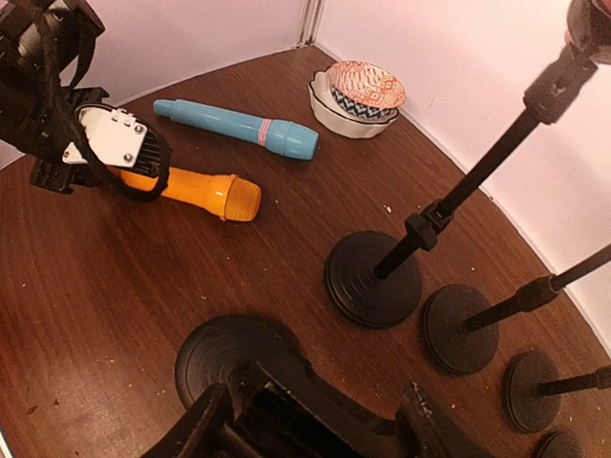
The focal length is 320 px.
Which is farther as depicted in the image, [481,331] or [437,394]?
[481,331]

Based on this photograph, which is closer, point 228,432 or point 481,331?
point 228,432

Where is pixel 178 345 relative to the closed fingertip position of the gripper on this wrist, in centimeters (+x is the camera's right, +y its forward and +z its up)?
(-12.6, 18.3, -5.8)

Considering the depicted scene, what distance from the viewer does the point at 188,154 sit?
387mm

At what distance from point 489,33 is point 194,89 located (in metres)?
0.453

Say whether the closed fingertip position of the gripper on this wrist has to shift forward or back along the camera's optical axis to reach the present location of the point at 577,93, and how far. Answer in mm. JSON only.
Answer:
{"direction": "forward", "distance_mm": 21}

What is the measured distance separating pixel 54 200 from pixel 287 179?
301mm

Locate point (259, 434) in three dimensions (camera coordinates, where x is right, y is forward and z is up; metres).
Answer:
(-0.015, 0.084, -0.063)

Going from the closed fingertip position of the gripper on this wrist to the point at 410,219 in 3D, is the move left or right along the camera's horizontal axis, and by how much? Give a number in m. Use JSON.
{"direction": "right", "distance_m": 0.068}

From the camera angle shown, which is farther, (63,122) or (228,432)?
(63,122)

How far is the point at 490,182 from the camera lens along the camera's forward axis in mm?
484

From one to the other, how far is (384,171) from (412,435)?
0.396 meters

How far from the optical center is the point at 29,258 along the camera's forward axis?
273 mm

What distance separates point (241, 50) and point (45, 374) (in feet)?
1.967

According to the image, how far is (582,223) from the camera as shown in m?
0.374

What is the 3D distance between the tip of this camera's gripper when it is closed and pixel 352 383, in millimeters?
225

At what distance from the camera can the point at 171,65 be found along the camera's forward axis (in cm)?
47.6

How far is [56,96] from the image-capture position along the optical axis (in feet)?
0.603

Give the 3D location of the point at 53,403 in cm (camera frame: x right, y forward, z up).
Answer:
(-24.8, 21.2, -17.1)

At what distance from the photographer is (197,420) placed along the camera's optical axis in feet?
0.223

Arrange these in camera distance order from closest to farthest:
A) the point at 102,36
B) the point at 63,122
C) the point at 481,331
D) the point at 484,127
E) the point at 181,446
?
the point at 181,446, the point at 63,122, the point at 481,331, the point at 102,36, the point at 484,127

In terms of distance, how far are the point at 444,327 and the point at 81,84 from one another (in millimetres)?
598

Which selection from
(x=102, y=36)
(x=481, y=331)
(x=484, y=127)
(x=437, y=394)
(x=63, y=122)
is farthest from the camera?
(x=484, y=127)

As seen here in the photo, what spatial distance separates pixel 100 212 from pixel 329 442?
35.7 cm

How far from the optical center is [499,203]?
484mm

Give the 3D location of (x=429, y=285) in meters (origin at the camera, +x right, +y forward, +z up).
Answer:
(0.141, 0.363, -0.070)

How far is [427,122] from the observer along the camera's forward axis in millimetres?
528
